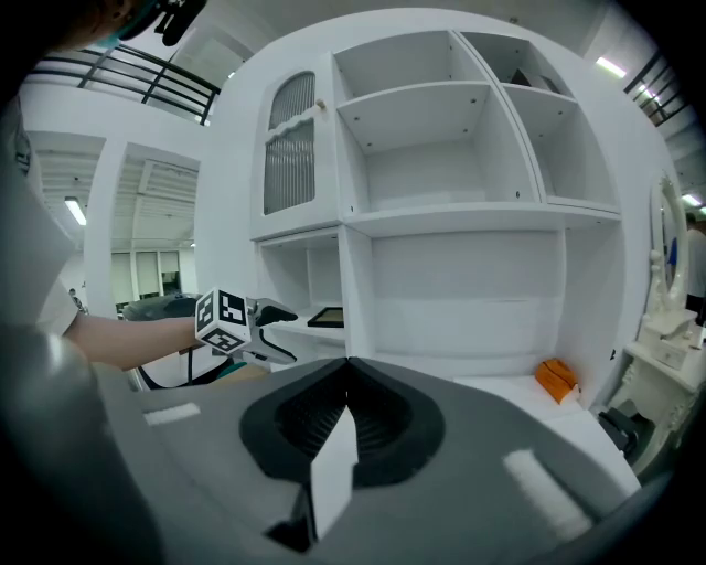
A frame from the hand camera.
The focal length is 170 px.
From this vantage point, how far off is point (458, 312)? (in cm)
48.5 cm
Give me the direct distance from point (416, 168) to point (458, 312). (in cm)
50.1 cm
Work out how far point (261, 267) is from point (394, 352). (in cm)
53.6 cm
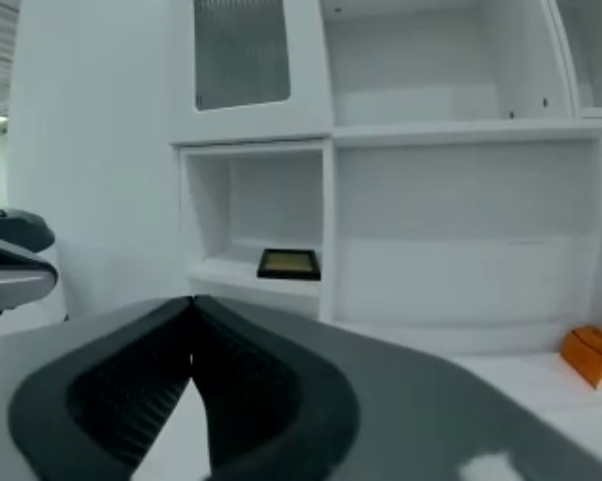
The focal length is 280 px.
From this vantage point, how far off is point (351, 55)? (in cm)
61.8 cm
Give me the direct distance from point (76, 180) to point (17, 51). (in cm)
99.8 cm
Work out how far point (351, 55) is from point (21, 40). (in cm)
170.9 cm
